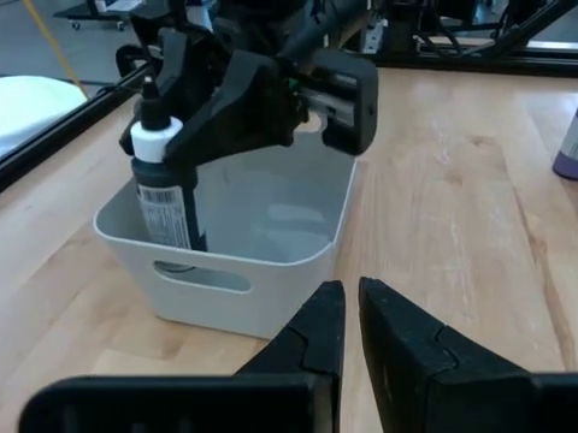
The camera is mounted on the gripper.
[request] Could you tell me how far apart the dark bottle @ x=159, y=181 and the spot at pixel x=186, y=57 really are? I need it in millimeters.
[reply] Estimated: 80 mm.
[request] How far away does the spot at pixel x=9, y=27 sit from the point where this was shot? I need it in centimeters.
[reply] Around 403.7 cm.
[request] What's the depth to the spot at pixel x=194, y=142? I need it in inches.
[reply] The spot at pixel x=194, y=142 sits about 8.1 in away.
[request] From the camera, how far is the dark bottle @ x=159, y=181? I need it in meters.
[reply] Close to 0.209 m.
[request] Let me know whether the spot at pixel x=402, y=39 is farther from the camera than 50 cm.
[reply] Yes
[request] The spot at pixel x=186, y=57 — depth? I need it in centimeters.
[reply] Estimated at 23.4 cm.
